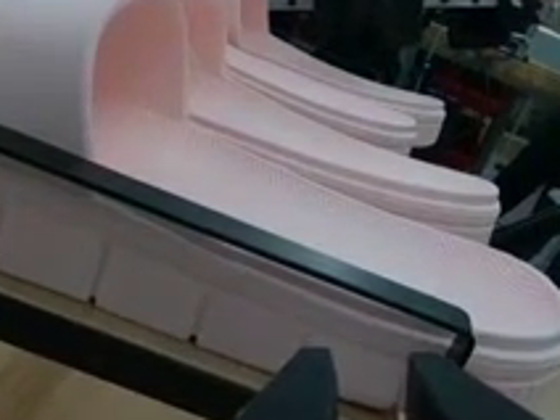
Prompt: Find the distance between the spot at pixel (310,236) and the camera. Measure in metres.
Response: about 0.231 m

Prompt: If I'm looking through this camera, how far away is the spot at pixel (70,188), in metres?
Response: about 0.199 m

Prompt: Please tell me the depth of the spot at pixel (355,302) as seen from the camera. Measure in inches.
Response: about 7.8 in

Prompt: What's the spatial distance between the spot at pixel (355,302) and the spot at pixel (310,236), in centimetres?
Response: about 3.7 cm

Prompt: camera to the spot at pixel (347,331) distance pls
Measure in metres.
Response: about 0.199 m

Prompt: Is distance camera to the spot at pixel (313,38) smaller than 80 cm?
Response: yes

